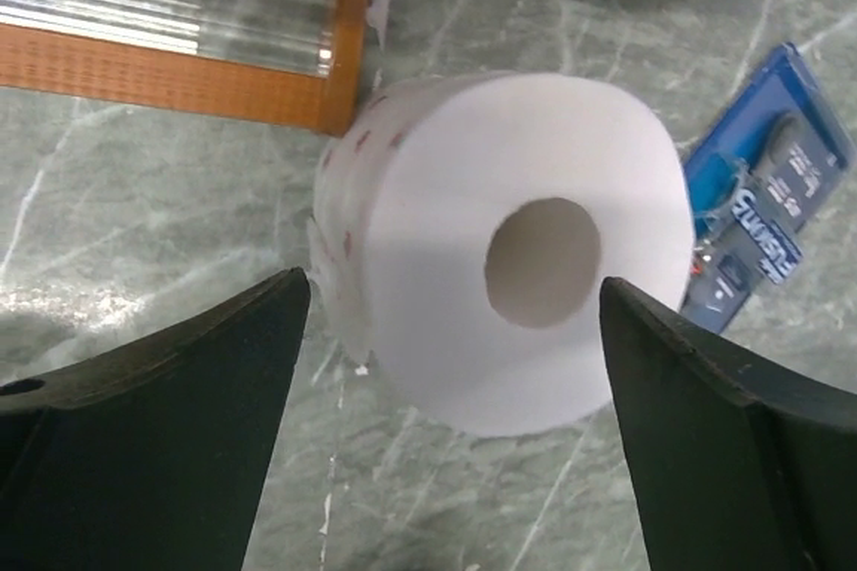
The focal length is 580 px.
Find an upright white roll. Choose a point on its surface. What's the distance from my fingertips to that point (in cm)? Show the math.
Where the fingertips would meet: pixel (450, 287), depth: about 14.9 cm
Upright white roll: pixel (506, 244), depth: about 17.4 cm
Forward = object depth - fingertip depth = 17.4 - 14.9 = 2.5 cm
Right of the fingertips: about 1.6 cm
Down from the fingertips: about -1.0 cm
Straight-line distance = sqrt(forward^2 + right^2 + down^2) = sqrt(2.5^2 + 1.6^2 + (-1.0)^2) = 3.1 cm
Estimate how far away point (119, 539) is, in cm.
7.5
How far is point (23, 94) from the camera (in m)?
0.207
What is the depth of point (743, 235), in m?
0.313
